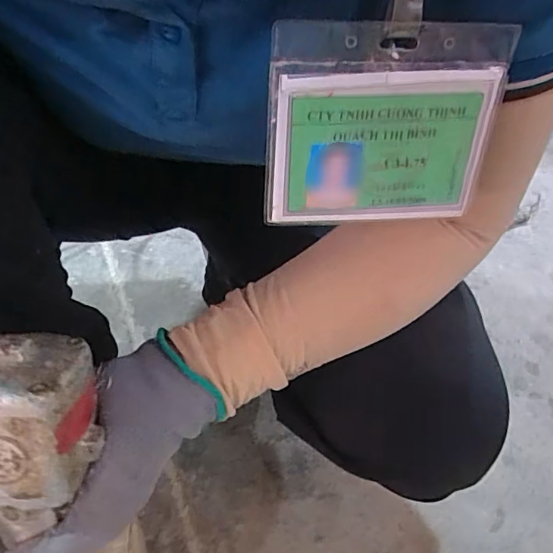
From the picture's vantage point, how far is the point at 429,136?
21.5cm

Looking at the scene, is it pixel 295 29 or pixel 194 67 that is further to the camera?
pixel 194 67

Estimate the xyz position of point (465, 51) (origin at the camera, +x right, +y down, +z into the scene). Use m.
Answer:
(0.077, -0.092, 0.200)

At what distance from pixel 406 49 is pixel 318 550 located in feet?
1.322

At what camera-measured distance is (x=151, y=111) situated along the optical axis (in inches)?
9.22

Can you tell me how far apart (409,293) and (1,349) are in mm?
210

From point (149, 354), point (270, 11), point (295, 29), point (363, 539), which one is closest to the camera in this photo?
point (295, 29)

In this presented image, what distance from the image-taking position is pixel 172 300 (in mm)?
701

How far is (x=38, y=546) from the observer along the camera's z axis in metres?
0.218

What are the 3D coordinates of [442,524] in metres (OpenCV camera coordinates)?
(0.157, 0.235, 0.455)

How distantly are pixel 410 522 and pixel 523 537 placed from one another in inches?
4.08

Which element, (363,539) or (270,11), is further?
(363,539)

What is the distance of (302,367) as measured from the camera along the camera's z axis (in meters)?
0.276

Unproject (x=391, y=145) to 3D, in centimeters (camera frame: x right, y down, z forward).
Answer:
(5.0, -5.7, 21.5)

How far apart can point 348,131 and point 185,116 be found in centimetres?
8.3

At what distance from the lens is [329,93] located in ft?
0.656

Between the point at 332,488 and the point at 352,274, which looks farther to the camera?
the point at 332,488

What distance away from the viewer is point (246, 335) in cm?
26.1

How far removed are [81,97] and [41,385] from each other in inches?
5.15

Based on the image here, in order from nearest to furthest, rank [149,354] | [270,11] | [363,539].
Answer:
[270,11], [149,354], [363,539]

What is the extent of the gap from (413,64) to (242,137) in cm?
9.4

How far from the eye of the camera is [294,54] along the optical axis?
19.0cm

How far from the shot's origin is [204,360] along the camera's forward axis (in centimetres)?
25.8
